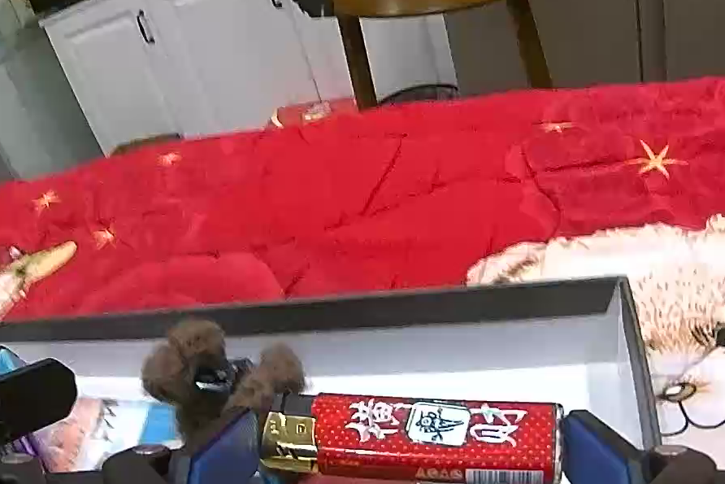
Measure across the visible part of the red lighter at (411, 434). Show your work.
Actual size ≈ 1.9 cm
Edges: (410, 480), (413, 398)
Size in the image = √((413 - 410)² + (480 - 398)²) = 82 px
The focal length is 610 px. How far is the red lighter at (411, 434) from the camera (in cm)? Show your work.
Depth = focal length · actual size / size in the image = 610 · 1.9 / 82 = 14.1 cm
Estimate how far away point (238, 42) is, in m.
1.618
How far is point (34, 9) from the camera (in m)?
1.628
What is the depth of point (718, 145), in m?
0.288
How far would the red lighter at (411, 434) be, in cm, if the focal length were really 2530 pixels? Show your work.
Depth = focal length · actual size / size in the image = 2530 · 1.9 / 82 = 58.6 cm
